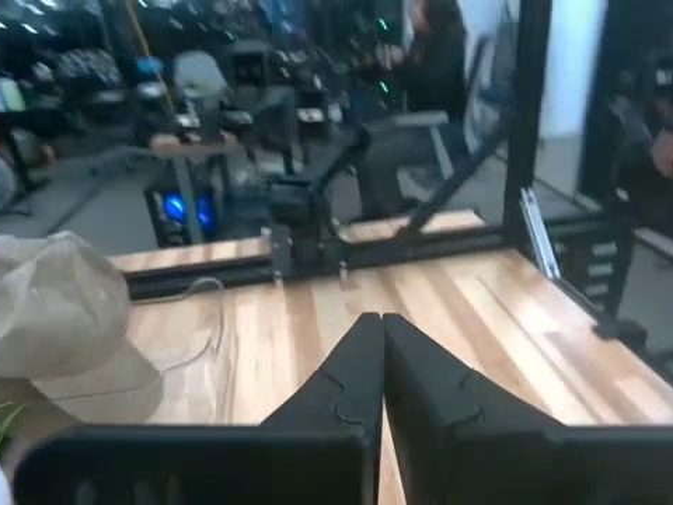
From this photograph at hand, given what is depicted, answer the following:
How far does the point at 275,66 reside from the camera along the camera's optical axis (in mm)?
538

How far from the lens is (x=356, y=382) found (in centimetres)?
7.0

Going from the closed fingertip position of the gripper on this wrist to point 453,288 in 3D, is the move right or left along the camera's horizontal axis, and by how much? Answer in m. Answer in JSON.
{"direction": "right", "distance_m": 0.170}

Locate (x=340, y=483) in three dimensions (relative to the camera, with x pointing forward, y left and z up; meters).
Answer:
(0.036, 0.000, -0.018)

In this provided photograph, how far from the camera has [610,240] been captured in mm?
807

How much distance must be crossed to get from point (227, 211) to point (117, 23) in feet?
8.513

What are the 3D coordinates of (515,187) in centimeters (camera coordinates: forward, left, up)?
(75.0, -29.7, 10.8)

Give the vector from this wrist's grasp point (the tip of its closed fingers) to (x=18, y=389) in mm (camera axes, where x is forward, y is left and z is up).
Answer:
(295, 296, -102)

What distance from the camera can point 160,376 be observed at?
56.1cm

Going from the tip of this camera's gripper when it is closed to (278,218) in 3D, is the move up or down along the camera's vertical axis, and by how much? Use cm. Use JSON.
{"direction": "up", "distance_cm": 7.5}

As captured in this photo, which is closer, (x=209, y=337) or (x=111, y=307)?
(x=111, y=307)

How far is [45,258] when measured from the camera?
1.403 feet

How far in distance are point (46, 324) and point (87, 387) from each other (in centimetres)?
8.6

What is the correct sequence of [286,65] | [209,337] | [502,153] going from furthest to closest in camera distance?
[502,153] > [209,337] > [286,65]

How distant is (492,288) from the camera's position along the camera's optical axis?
2.268 feet

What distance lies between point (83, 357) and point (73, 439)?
0.466m

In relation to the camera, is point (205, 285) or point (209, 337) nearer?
point (209, 337)

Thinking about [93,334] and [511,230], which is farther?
[511,230]

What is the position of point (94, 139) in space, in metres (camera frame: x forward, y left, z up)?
(4.663, 2.477, 1.155)

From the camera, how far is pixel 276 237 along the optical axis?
2.828 ft

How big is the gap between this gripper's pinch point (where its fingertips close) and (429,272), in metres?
0.659

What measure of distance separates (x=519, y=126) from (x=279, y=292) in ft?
1.503

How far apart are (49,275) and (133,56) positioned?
470.4 cm

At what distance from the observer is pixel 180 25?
4.305 metres

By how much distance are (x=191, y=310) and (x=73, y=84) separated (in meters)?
4.646

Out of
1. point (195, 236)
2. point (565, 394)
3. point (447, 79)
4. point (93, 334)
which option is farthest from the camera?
point (447, 79)

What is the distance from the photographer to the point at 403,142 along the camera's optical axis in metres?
2.291
